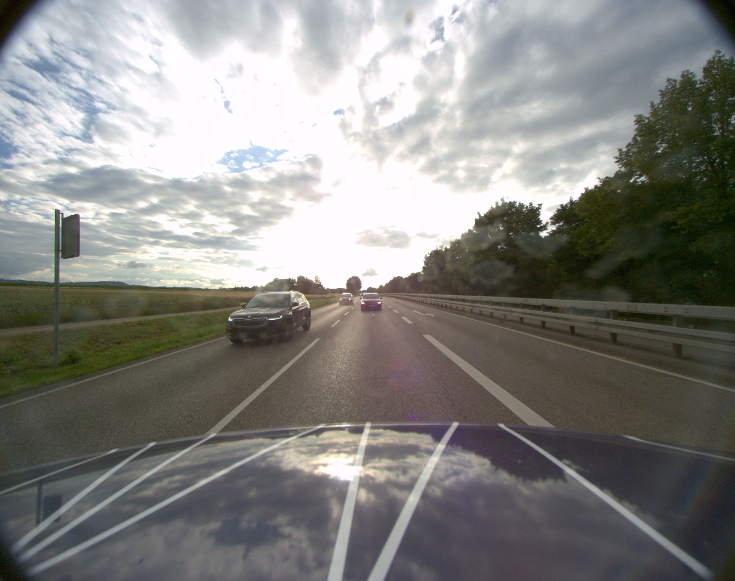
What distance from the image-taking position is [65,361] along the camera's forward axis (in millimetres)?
6541

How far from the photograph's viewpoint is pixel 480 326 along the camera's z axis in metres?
11.5

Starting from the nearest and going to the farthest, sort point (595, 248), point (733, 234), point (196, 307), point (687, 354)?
1. point (687, 354)
2. point (733, 234)
3. point (595, 248)
4. point (196, 307)

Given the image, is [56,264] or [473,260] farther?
[473,260]

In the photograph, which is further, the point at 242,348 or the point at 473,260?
the point at 473,260

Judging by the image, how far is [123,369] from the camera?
20.3ft

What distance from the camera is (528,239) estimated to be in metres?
31.1

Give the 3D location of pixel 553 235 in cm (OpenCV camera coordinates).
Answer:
(1689, -525, 2358)

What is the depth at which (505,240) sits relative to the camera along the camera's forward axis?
31.9 meters

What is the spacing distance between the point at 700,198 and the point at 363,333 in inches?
741

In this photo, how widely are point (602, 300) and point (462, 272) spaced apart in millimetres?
21758

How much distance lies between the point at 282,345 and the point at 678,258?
22.3 metres

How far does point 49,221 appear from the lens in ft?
19.9

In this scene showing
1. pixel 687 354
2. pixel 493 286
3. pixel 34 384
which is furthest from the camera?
pixel 493 286

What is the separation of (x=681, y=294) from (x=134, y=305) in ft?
112

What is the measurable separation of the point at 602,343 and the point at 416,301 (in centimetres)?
2836

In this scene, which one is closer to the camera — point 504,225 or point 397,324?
point 397,324

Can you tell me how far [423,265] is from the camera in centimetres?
6720

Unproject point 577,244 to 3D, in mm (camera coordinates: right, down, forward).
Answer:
(16626, -3905, 20581)

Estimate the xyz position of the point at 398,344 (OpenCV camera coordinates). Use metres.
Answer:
(0.93, 1.59, 8.07)

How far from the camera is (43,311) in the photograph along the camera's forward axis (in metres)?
12.0

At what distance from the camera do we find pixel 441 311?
62.8 feet

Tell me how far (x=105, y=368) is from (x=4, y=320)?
892 centimetres
